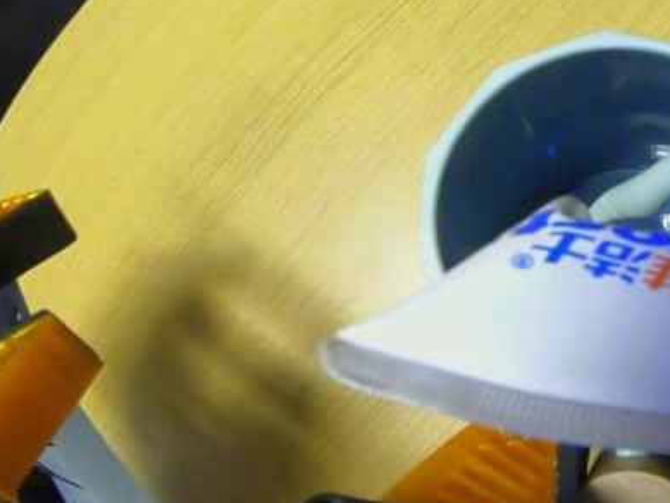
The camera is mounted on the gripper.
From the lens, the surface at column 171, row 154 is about 33 centimetres away.
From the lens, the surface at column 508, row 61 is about 22 centimetres away.
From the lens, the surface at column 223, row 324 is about 29 centimetres away.
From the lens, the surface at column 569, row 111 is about 12 centimetres away.
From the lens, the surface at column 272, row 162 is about 28 centimetres away.
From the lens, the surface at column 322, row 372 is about 25 centimetres away.
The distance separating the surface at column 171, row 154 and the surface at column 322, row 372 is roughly 17 centimetres.
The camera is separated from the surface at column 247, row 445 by 27 centimetres.
